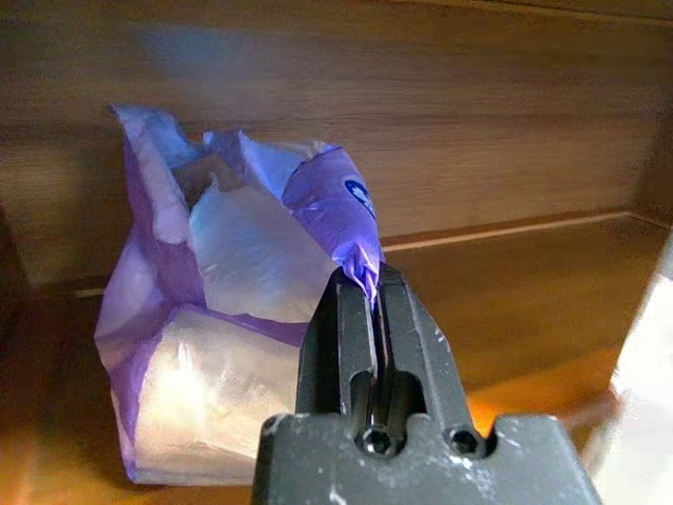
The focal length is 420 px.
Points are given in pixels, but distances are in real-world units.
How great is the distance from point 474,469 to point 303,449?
0.079ft

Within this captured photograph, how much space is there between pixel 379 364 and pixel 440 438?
0.062 ft

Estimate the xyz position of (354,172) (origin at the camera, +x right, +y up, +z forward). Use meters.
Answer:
(0.006, 0.028, 0.140)

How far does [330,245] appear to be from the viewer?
0.097 meters

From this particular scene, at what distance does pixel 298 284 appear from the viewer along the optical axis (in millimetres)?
128

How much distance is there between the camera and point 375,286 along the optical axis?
90 mm

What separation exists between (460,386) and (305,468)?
0.030 meters

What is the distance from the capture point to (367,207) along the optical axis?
0.385ft

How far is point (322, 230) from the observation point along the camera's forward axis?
4.11 inches

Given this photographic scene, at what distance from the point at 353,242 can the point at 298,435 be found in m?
0.045

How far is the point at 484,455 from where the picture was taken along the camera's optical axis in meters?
0.061

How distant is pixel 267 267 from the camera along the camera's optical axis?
13.3 centimetres

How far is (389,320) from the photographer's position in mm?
82

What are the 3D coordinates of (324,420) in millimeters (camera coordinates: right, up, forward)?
(-2, -25, 64)

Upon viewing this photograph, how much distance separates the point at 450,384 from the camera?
0.234 feet

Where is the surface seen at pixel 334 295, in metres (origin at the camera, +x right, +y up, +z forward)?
(-0.001, -0.008, 0.087)

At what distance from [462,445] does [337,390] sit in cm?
2.1
